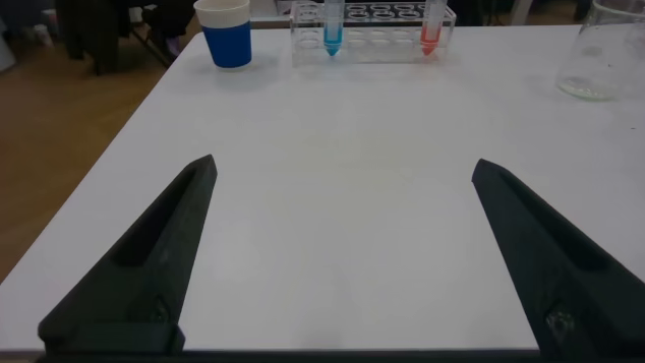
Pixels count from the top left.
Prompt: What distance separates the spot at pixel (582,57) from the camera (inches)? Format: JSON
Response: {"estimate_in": 16.3}

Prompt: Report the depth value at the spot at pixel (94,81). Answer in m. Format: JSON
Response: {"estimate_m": 2.015}

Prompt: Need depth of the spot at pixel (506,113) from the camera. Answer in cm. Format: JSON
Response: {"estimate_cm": 41.0}

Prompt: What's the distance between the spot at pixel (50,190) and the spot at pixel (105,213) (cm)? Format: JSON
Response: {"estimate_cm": 140.3}

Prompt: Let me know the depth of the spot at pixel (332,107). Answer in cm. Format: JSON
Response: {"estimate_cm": 42.0}

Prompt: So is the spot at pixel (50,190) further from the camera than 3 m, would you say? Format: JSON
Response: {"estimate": false}

